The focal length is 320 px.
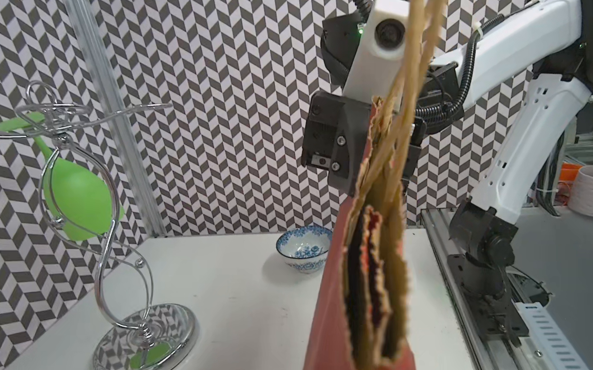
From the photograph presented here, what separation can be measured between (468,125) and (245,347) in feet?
2.055

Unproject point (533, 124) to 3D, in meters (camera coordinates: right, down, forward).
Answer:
(0.325, -0.078, 0.411)

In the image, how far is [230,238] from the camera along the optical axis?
769 mm

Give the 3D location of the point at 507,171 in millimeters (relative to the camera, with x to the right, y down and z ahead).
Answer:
(301, -18, 427)

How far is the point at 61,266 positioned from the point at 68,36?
0.421m

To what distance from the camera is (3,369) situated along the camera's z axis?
1.717 ft

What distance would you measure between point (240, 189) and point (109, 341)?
16.45 inches

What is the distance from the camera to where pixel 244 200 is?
842mm

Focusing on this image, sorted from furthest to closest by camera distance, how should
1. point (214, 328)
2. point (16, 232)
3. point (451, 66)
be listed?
1. point (16, 232)
2. point (214, 328)
3. point (451, 66)

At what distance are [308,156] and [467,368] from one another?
342 millimetres

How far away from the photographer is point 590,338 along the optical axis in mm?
393

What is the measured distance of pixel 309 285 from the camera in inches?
22.86

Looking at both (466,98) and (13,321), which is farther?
(13,321)

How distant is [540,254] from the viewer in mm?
558

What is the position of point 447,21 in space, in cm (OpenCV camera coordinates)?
(30.5, -30.6, 62.7)

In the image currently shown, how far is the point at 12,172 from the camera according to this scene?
0.560 metres

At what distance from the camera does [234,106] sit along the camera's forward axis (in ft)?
2.483

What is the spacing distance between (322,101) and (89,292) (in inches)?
26.00

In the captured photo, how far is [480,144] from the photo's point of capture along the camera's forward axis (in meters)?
0.705

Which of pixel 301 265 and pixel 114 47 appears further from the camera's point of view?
pixel 114 47

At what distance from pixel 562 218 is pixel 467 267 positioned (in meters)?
0.356

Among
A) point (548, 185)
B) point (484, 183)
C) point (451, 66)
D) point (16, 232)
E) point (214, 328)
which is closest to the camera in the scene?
point (451, 66)

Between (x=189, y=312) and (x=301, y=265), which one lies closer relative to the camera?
(x=189, y=312)
